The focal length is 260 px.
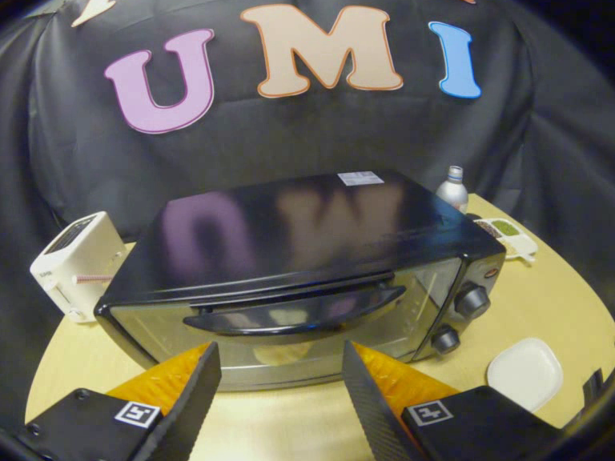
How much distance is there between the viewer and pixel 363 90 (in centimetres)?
50.9

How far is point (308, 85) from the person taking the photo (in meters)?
0.490

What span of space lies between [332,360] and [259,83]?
0.576 metres

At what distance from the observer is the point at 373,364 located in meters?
0.112

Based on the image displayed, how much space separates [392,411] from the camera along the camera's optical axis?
0.224ft

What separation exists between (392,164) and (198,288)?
60.4cm

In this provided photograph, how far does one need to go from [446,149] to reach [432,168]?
80 mm

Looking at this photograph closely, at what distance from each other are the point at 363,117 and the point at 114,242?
0.620 metres

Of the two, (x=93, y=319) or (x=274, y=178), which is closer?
(x=93, y=319)

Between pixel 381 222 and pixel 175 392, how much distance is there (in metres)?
0.195

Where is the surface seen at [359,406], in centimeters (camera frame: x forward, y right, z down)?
(9.5, 2.7, 9.3)

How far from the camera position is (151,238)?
0.218 m

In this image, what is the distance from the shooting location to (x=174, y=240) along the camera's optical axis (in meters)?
0.211

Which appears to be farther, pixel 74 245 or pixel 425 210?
pixel 74 245

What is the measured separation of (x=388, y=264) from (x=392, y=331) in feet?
0.289

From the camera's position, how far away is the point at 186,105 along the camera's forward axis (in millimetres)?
471

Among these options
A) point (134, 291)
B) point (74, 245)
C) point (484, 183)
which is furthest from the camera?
point (484, 183)

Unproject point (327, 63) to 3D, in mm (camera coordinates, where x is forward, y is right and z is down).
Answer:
(462, 51, -422)

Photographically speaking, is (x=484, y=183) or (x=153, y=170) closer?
(x=153, y=170)

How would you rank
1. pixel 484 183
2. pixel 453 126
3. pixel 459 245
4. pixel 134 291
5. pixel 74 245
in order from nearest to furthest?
pixel 134 291, pixel 459 245, pixel 74 245, pixel 453 126, pixel 484 183

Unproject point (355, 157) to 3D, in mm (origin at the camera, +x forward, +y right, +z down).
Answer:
(604, 118, -203)

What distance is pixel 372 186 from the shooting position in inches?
11.03

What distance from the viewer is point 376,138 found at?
0.584 meters
